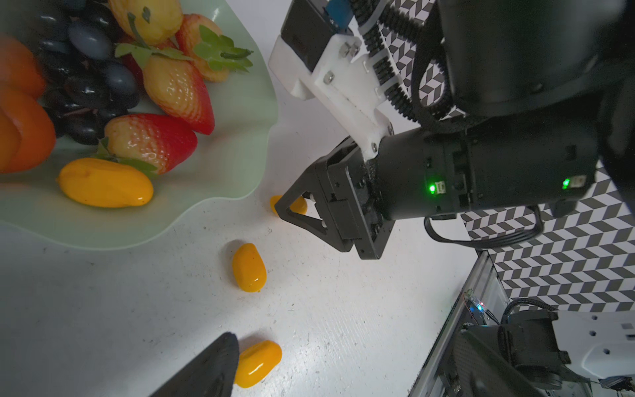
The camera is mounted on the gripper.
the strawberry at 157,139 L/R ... Left.
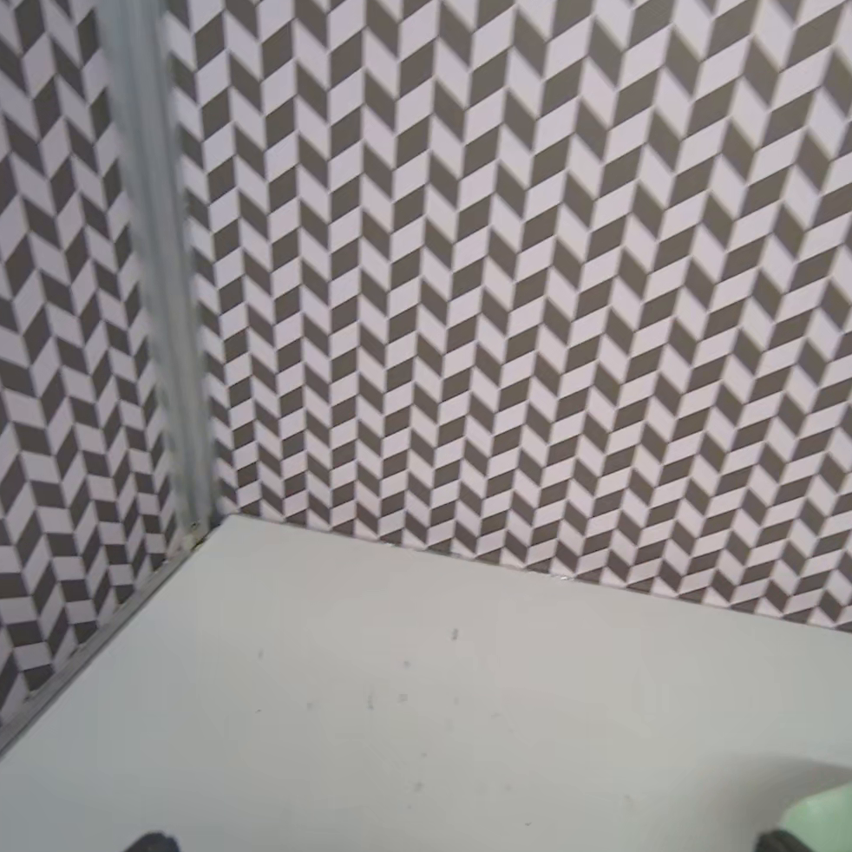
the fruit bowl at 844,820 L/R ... Right.
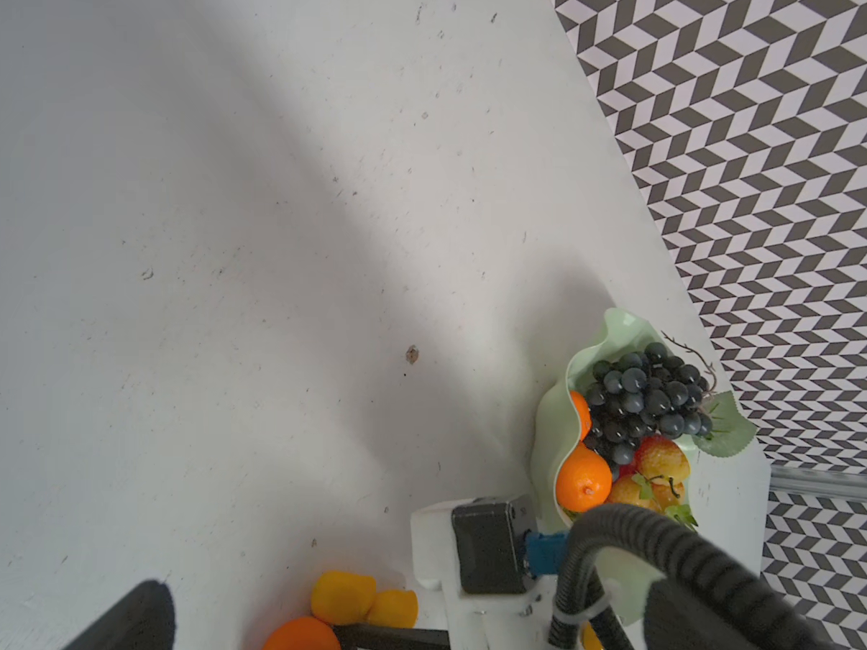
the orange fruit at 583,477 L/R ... Right.
